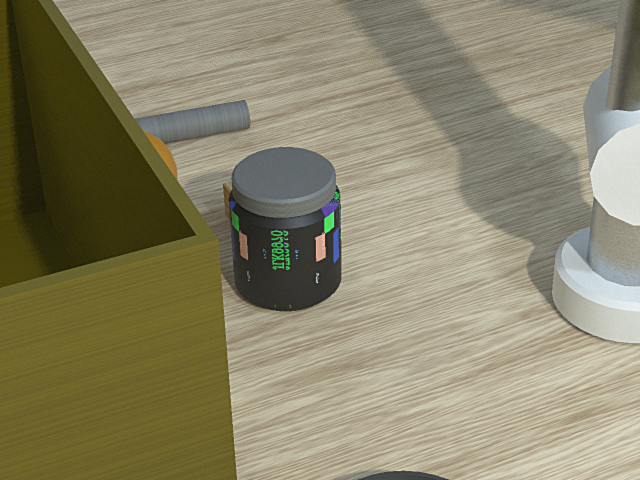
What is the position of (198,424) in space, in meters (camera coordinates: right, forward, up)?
(-0.062, 0.687, -0.094)

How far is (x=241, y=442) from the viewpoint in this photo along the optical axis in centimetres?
83.3

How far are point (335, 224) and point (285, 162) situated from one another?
0.055 metres

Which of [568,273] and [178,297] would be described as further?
[568,273]

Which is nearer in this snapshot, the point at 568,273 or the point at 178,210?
the point at 178,210

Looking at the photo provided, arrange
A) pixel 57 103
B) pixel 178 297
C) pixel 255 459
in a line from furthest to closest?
pixel 57 103 → pixel 255 459 → pixel 178 297

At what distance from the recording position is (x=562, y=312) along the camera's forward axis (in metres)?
0.923

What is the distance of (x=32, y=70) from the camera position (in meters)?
0.939

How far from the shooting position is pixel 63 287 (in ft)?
1.991

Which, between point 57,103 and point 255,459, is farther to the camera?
point 57,103

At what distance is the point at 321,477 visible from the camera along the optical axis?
31.78 inches

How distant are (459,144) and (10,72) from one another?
373 millimetres

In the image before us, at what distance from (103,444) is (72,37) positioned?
0.266 metres

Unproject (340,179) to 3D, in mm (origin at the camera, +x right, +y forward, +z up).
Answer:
(16, 1079, 49)

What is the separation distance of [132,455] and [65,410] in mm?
51

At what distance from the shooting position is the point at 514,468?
810 millimetres

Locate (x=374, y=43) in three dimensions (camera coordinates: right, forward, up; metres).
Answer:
(0.052, 1.273, 0.186)

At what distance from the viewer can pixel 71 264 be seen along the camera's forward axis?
38.81 inches

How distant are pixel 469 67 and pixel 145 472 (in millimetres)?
648

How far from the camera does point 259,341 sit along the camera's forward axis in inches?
35.96

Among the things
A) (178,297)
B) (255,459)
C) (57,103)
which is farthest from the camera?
(57,103)

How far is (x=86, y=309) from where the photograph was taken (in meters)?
0.619

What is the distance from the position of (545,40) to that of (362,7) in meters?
0.188
